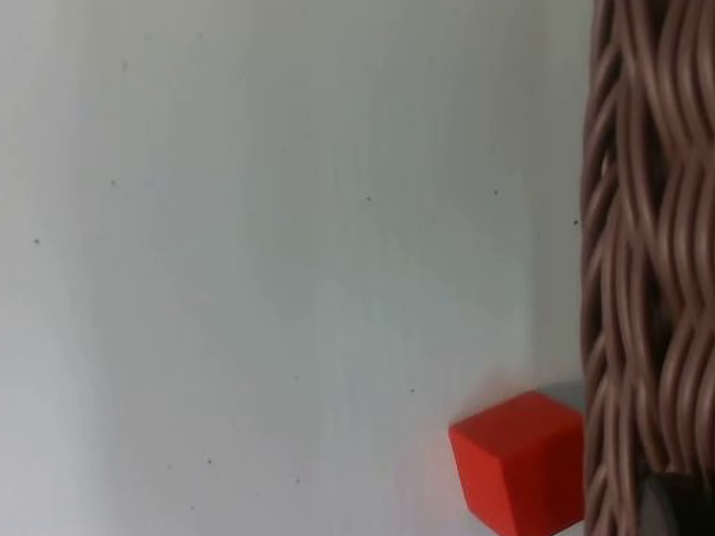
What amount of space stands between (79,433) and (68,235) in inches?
1.88

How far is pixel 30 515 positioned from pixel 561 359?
0.494ft

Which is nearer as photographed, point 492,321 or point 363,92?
point 363,92

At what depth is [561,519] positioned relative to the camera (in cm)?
23.2

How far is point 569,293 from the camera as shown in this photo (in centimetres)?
25.7

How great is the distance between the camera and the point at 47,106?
200 millimetres

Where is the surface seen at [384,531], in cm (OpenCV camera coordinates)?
(0.8, 7.5, 24.5)

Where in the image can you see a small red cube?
[521,467]

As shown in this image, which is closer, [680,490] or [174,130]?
[680,490]

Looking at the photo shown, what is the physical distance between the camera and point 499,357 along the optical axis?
0.824 ft

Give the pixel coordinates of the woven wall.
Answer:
(705, 224)

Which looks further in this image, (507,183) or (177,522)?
(507,183)

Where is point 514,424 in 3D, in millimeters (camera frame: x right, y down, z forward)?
(43, 44, 238)

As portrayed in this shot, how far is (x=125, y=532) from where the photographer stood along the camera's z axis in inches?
8.61

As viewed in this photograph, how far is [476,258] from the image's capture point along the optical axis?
0.244 meters

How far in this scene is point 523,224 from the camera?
24.8 cm

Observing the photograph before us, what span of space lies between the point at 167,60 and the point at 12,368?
0.080 metres

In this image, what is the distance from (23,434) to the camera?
207mm

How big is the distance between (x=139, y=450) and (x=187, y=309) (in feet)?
0.121
